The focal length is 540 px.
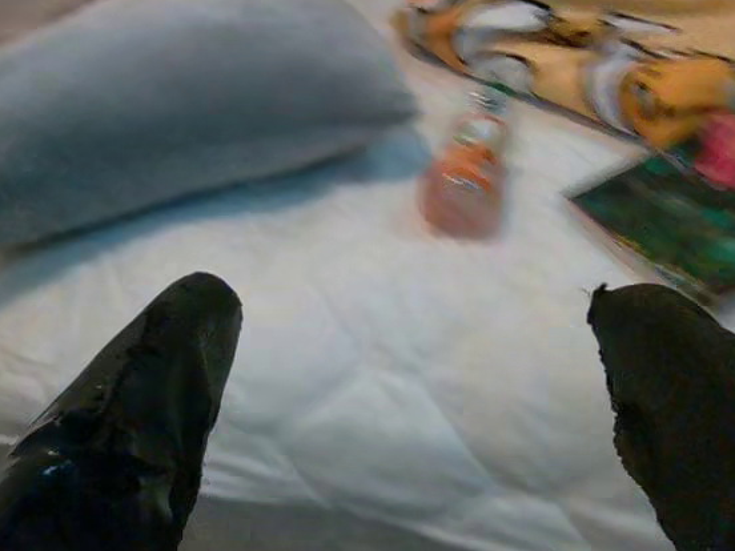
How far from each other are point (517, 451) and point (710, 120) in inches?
11.69

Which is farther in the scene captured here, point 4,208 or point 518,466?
point 4,208

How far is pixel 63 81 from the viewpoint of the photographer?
1.243 feet

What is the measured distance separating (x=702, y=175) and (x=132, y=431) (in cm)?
41.9

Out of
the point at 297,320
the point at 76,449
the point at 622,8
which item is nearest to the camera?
the point at 76,449

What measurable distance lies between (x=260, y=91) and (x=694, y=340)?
37.6 cm

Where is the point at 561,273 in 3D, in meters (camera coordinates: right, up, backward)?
(0.129, 0.001, -0.361)

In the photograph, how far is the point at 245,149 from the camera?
0.422 metres

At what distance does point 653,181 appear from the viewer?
0.387 m

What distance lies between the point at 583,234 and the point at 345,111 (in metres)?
0.198

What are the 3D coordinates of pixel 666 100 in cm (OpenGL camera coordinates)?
(23.1, 13.5, -41.2)

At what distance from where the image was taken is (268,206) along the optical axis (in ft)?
1.500

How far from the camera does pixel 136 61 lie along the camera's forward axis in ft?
1.268

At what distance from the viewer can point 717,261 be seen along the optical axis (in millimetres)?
328

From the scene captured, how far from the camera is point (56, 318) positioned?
41.2 cm

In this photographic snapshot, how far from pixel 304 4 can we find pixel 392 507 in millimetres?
378

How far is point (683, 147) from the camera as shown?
1.316 feet

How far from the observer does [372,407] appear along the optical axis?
0.345m

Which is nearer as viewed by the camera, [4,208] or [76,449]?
[76,449]

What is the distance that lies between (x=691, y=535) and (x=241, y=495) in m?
0.348

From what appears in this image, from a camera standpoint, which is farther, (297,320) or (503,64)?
(503,64)

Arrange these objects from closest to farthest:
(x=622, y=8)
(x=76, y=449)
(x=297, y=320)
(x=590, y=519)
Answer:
(x=76, y=449) → (x=590, y=519) → (x=297, y=320) → (x=622, y=8)

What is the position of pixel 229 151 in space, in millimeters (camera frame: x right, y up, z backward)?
(-107, 96, -420)
